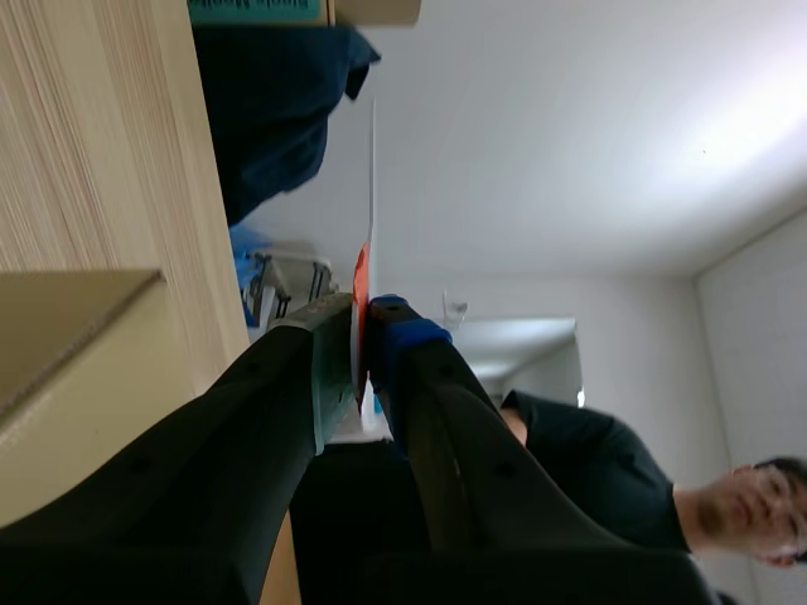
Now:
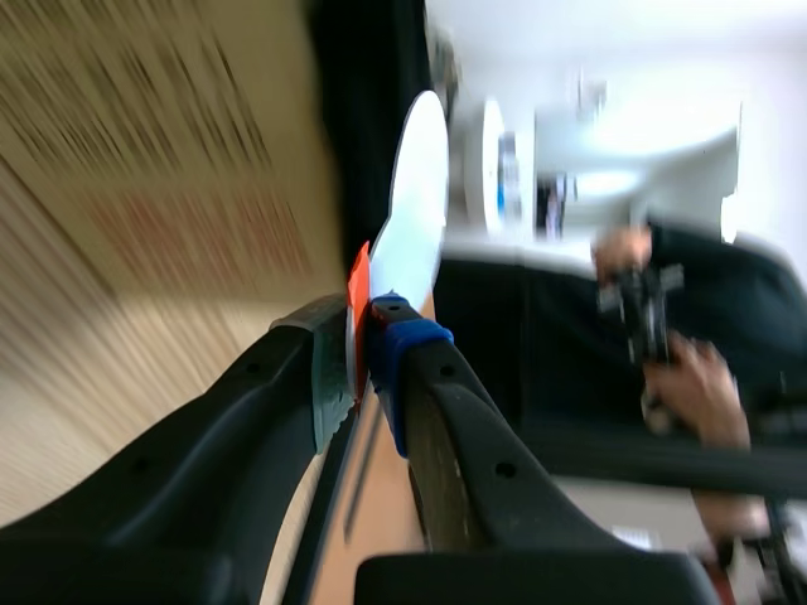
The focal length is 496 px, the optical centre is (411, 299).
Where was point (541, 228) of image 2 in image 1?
hidden
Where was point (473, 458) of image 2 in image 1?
on the gripper
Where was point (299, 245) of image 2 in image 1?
out of view
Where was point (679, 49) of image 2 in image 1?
[520, 276]
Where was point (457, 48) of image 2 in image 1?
[334, 269]
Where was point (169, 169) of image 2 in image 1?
out of view
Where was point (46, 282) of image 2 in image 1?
out of view
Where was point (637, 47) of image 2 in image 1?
[488, 273]
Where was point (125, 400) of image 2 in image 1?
out of view
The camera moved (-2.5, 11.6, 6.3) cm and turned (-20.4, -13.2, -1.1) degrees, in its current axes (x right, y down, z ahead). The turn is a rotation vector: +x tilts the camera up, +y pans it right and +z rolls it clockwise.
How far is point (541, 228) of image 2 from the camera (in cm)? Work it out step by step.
In image 1: hidden, so can't triangulate
Depth ≈ 247.7 cm
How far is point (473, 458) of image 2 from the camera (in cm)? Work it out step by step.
In image 1: it moves with the camera, so can't triangulate
Depth ≈ 6.8 cm
